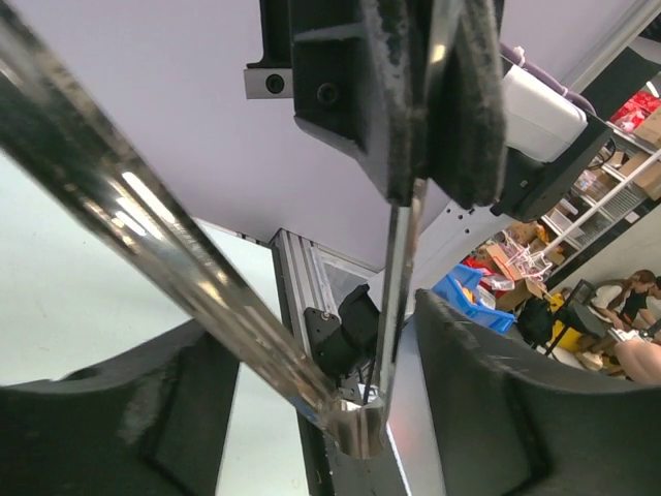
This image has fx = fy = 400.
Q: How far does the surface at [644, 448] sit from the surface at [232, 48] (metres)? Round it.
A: 0.66 metres
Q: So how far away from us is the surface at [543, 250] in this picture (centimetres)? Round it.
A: 336 centimetres
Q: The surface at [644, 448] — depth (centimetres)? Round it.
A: 4 centimetres
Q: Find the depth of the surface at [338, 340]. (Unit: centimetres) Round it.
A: 58 centimetres
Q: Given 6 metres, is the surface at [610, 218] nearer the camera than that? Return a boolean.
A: True
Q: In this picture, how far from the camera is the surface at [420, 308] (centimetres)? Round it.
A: 14 centimetres
